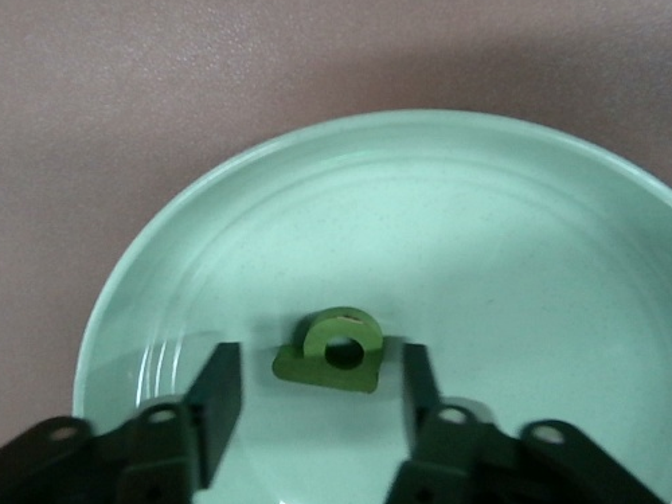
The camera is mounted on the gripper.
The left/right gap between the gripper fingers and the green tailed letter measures 4 millimeters to the right.
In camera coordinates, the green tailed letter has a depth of 159 millimeters.
